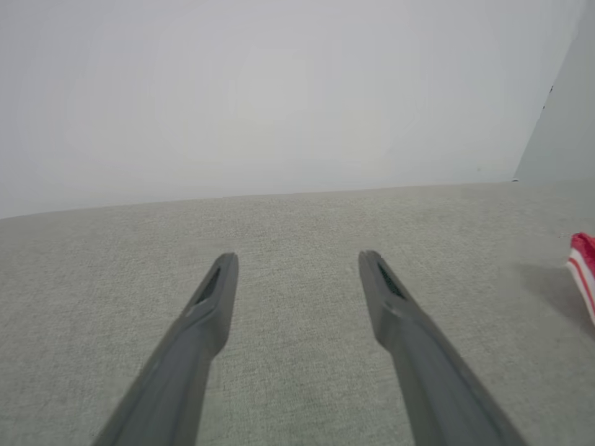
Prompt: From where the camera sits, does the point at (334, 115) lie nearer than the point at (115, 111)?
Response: no

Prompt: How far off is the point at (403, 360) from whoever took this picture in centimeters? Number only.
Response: 7.2

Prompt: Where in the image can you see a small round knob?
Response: not found

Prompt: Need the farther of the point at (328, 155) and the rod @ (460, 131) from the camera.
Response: no rod in view

